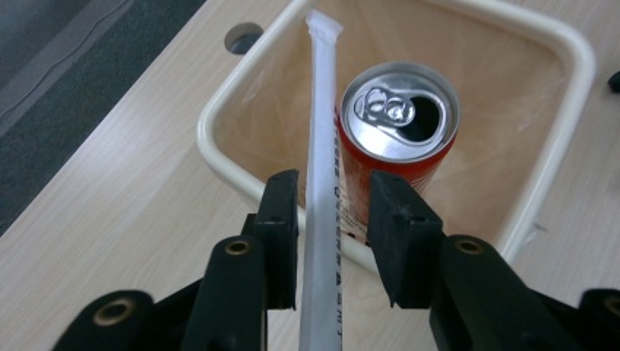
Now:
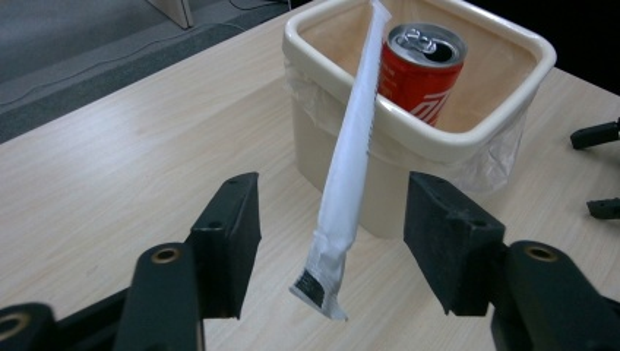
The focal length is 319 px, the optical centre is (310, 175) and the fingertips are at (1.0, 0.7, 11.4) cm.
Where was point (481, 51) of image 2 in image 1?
[479, 47]
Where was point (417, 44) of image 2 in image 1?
[385, 115]
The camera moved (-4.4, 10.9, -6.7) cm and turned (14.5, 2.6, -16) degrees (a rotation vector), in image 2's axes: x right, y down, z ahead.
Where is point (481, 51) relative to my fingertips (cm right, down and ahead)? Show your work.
In image 1: (479, 47)
Lens distortion: small
Corrected for the turn = (479, 47) rotated by (-14.5, -2.6, 16) degrees = (469, 179)
Disparity in y = 179 − 51 = 128 px
Pixels from centre = 179 − 175 = 4 px
Depth = (focal length × move down − pixels from centre × move ahead) / disparity = (319 × 10.9 − 4 × (-6.7)) / 128 = (3477.1 − (-26.8)) / 128 = 3503.9 / 128 = 27.4 cm
Right of the camera ≈ 14.9 cm
Down from the camera ≈ -10.8 cm
Offset = (right, down, depth) − fingertips = (14.9, -10.8, 27.4) − (1.0, 0.7, 11.4) = (13.9, -11.5, 16.0) cm
Is that point where the fingertips would close? no
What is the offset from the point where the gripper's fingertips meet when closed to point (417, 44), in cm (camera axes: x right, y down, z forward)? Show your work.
In image 1: (385, 115)
Lens distortion: small
Corrected for the turn = (385, 115) rotated by (-14.5, -2.6, 16) degrees = (372, 216)
Disparity in y = 216 − 44 = 172 px
Pixels from centre = 216 − 175 = 41 px
Depth = (focal length × move down − pixels from centre × move ahead) / disparity = (319 × 10.9 − 41 × (-6.7)) / 172 = (3477.1 − (-274.7)) / 172 = 3751.8 / 172 = 21.8 cm
Right of the camera = (x − centre x) × depth / focal length = (417 − 310) × 21.8 / 319 = 7.3 cm
Down from the camera = (y − centre y) × depth / focal length = (44 − 175) × 21.8 / 319 = -9.0 cm
Offset = (right, down, depth) − fingertips = (7.3, -9.0, 21.8) − (1.0, 0.7, 11.4) = (6.3, -9.7, 10.4) cm
Is that point where the fingertips would close? no
